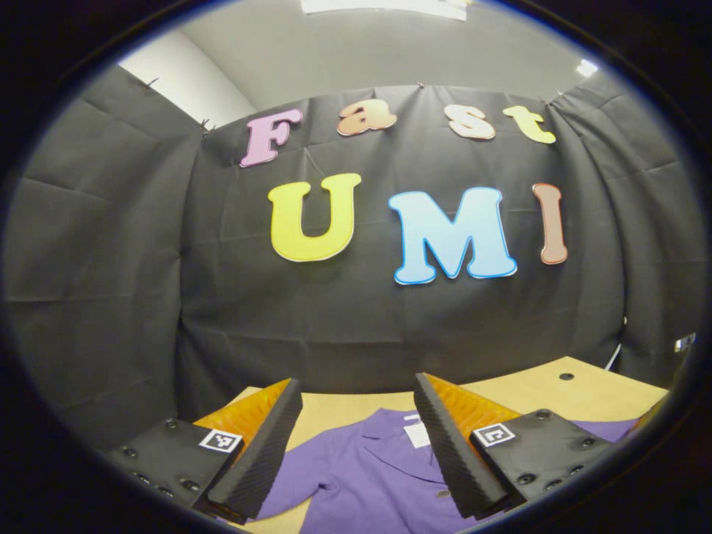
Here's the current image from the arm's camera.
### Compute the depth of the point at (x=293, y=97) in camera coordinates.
Roughly 2639 mm

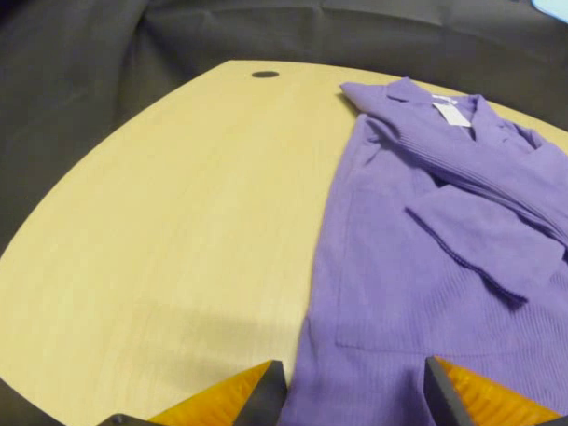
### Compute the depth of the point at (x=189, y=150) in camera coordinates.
Roughly 346 mm

